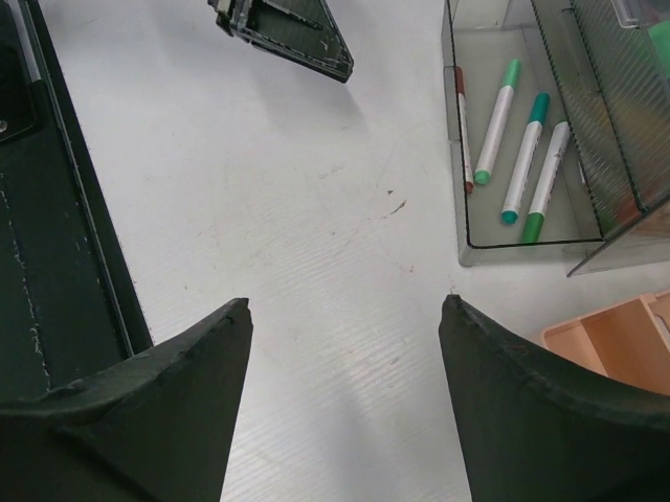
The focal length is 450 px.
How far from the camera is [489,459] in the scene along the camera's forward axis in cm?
9.8

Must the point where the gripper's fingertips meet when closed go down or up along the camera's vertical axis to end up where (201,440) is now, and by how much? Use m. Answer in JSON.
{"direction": "down", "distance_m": 0.023}

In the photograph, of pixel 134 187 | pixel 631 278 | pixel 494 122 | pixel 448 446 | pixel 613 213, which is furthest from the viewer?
pixel 134 187

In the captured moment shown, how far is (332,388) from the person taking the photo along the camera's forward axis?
34.2cm

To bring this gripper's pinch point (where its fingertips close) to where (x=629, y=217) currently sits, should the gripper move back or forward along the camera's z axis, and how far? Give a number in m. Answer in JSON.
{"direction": "forward", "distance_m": 0.115}

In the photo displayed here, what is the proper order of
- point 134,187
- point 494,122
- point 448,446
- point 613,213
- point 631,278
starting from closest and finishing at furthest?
point 613,213
point 448,446
point 631,278
point 494,122
point 134,187

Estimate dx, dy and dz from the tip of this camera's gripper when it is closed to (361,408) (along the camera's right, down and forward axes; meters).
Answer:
(0.016, 0.098, 0.185)

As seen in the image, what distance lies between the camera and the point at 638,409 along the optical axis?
0.057 metres

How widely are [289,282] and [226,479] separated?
0.503 ft

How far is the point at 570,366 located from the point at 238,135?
0.390 m

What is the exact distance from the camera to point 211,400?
0.107 metres

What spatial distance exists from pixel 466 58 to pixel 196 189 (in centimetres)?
28.2

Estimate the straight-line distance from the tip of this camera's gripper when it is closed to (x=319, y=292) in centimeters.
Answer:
22.0

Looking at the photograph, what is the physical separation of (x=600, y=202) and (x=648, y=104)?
8.2cm

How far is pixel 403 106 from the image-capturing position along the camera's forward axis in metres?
0.417

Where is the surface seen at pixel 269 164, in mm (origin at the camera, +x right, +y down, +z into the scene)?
(-59, -78, 413)

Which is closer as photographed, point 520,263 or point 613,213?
point 613,213

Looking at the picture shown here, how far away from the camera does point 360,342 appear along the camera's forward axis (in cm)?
35.1

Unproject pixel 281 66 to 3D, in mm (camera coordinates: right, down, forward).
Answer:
(-53, -182, 449)

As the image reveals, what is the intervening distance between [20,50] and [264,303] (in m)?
0.406

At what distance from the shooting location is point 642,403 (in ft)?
0.206

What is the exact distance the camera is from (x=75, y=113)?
462 millimetres

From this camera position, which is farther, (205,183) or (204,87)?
(204,87)

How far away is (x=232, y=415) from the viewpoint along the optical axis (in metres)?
0.126

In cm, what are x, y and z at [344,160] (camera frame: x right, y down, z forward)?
(0.9, -8.1, 40.5)

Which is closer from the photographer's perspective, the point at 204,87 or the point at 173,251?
the point at 173,251

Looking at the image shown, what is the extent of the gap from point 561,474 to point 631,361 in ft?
0.872
